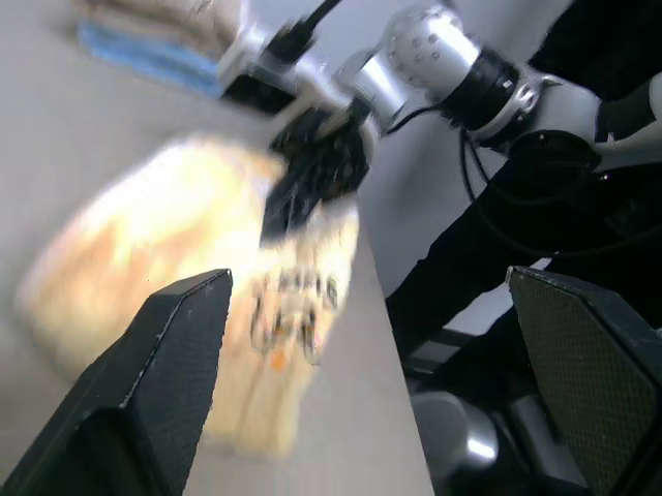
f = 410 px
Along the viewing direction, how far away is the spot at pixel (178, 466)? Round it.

7 cm

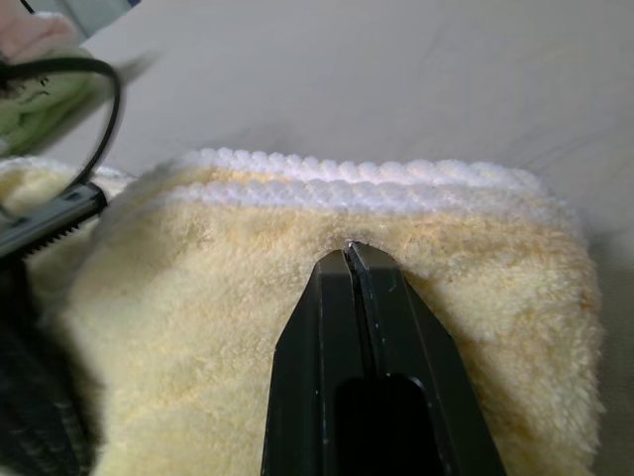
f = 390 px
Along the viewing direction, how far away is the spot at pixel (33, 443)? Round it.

10 cm

